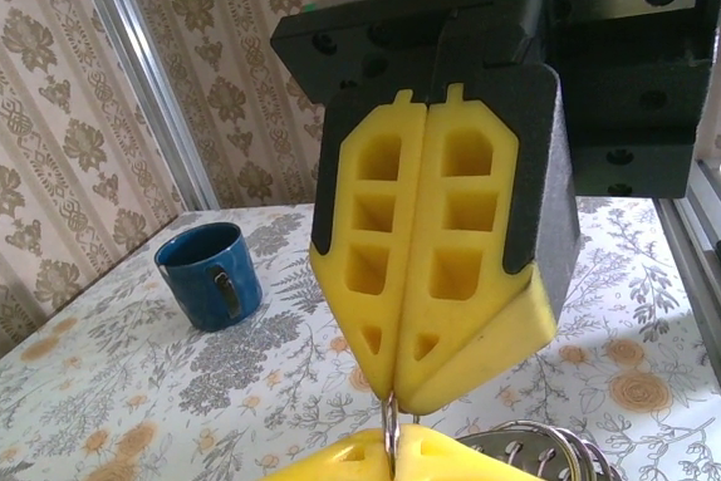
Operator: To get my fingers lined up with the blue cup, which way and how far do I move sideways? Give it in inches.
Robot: 6.7 inches to the left
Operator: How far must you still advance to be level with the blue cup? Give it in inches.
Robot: 13.7 inches
